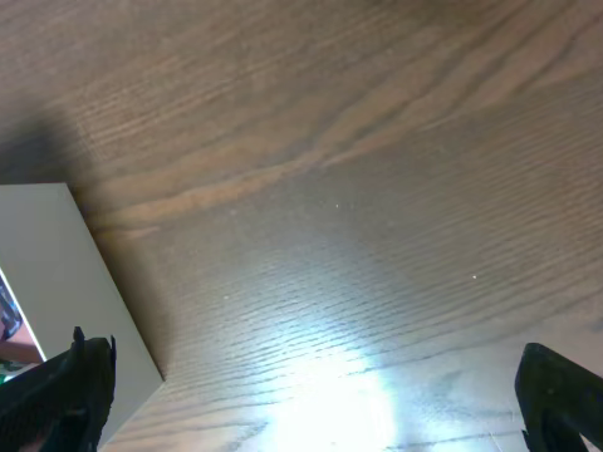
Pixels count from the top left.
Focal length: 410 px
Which of the point at (60, 180) or the point at (436, 180) is the shorter distance from the camera?
the point at (436, 180)
How far off is the point at (381, 64) from whoever took this picture (mm)? A rough figure will do.
289 mm
Can you tell how far the point at (425, 57) is from the camera (mm)? A rough figure will do.
283 mm
